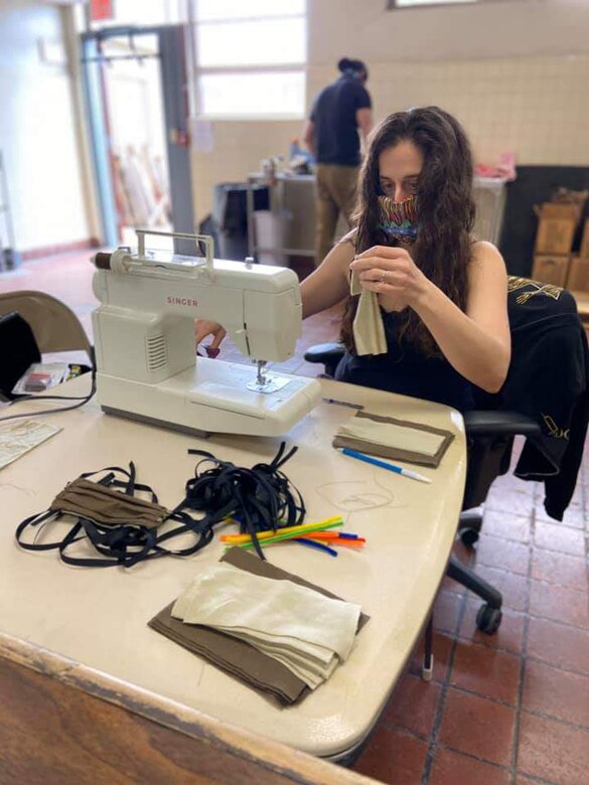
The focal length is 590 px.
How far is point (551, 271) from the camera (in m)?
4.422
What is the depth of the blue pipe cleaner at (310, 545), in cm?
81.4
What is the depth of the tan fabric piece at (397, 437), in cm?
107.7
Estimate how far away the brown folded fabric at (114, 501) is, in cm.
85.8
